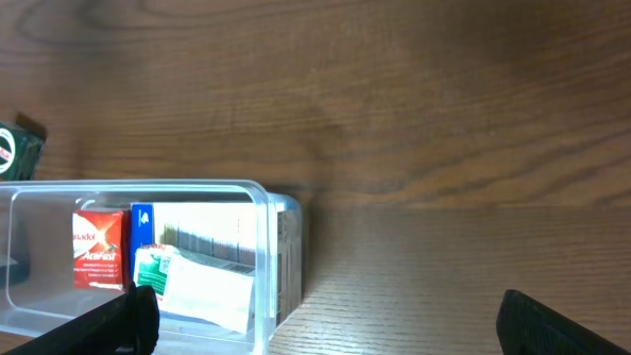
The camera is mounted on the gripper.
Distance from the claw tips to the red box at <100, 226> is estimated at 0.319 m.
